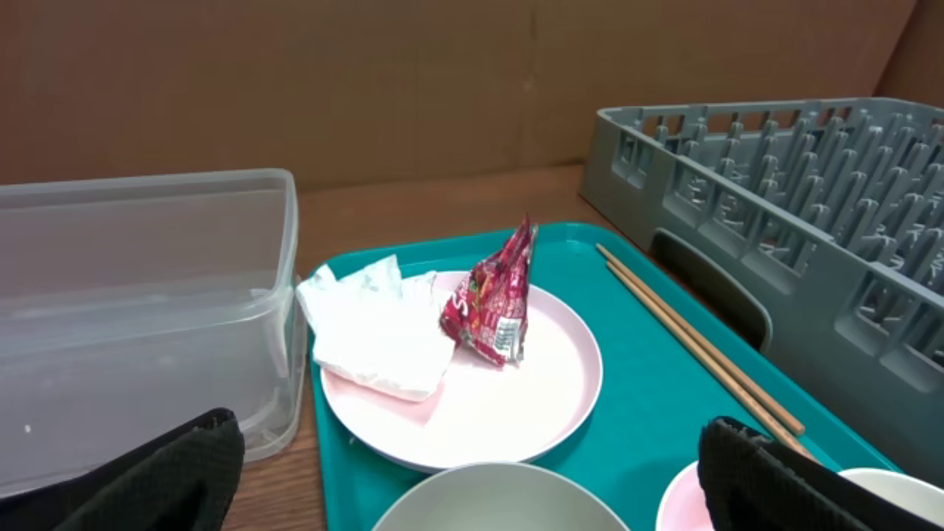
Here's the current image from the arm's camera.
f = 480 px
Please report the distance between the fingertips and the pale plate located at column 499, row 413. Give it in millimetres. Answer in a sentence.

Measured from the fingertips, the pale plate located at column 499, row 413 is 216 mm away.

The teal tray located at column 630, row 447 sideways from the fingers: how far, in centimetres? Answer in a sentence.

The lateral offset of the teal tray located at column 630, row 447 from the gripper fingertips is 9.5 cm to the right.

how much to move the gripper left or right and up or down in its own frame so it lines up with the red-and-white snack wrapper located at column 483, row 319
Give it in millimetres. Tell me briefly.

Shift 6 mm to the right and 112 mm down.

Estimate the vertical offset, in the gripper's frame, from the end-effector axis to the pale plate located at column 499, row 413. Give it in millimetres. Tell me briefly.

The gripper should go 144 mm down.

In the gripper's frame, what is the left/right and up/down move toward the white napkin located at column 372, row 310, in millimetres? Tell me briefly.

You'd move 67 mm to the left and 93 mm down.

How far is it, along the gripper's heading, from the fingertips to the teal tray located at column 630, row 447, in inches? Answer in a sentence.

Looking down the gripper's axis, the fingertips are behind the teal tray located at column 630, row 447 by 5.5 in.

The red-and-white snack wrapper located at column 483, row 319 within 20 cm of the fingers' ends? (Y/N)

N.

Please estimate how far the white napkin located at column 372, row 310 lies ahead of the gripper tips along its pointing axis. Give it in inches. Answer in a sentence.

The approach-axis offset between the TCP and the white napkin located at column 372, row 310 is 7.9 in.

